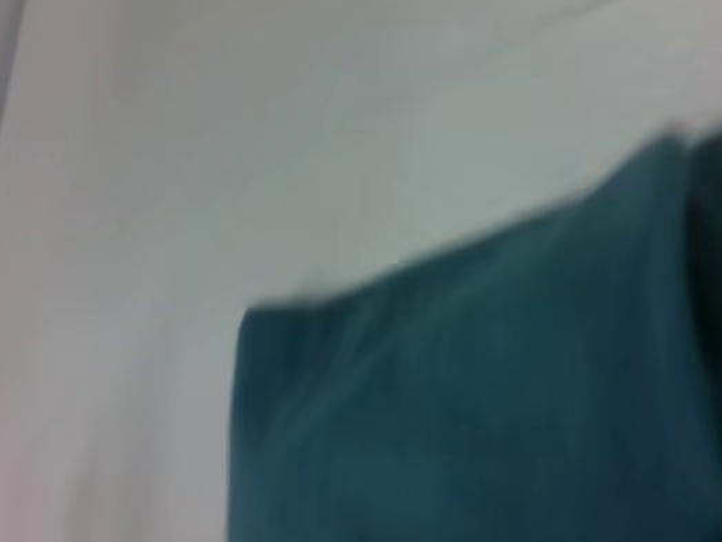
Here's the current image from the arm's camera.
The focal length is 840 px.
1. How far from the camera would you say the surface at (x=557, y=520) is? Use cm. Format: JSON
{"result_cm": 29.2}
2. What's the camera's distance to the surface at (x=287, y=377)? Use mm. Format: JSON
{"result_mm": 429}
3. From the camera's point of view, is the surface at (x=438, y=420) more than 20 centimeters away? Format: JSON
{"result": true}
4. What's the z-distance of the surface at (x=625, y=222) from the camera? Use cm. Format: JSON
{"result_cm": 30.6}
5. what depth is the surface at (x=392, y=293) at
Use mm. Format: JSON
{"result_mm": 393}
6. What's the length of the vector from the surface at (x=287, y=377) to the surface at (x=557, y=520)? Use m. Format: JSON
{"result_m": 0.177}
